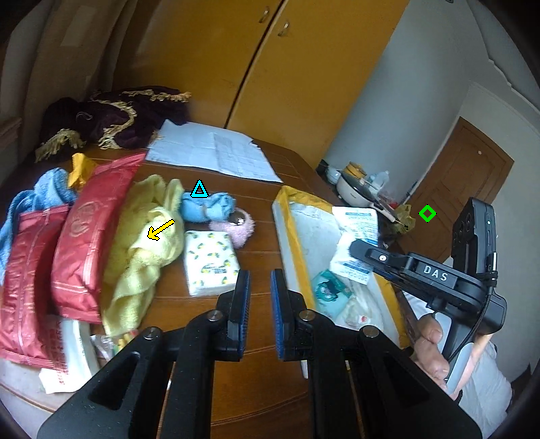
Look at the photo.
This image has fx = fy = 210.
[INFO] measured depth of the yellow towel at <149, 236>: 7 inches.
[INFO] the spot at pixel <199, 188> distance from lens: 13 inches.
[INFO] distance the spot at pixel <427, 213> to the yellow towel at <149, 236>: 117 inches.
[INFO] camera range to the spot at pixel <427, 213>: 81 inches.
